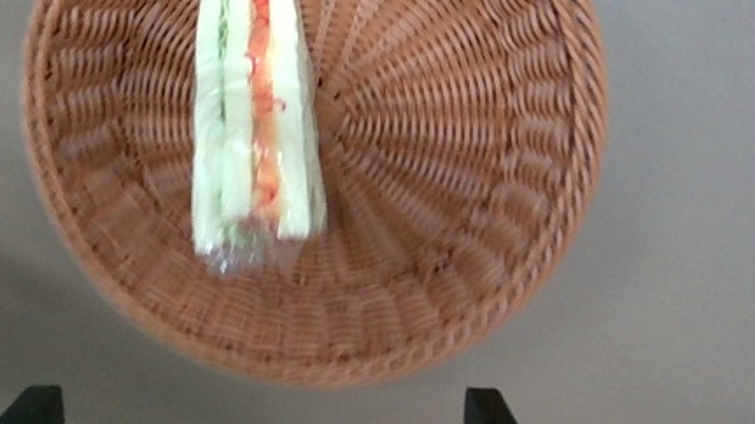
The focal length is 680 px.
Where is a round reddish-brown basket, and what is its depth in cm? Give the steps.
Location: (452, 34)
Endpoints: (24, 71), (604, 121)
Apparent size = √((604 - 24)² + (121 - 71)²) = 582 px
Actual size ≈ 28.9 cm
Depth = focal length · actual size / apparent size = 680 · 28.9 / 582 = 33.8 cm
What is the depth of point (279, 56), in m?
0.313
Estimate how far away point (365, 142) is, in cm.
38.2
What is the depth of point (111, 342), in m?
0.449
